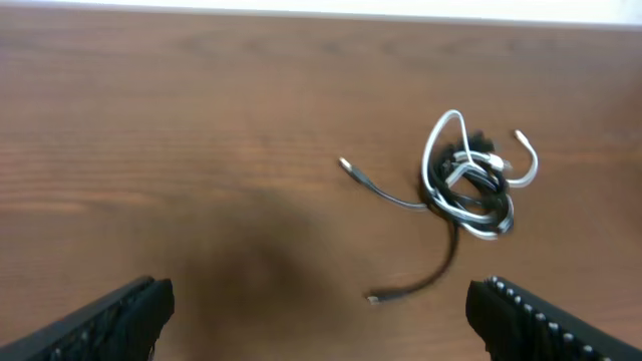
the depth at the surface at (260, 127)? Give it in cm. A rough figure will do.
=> 36 centimeters.
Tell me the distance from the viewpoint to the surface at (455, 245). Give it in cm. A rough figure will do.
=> 30 centimeters.
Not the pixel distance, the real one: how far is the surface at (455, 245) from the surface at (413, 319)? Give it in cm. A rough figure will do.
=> 8 centimeters.
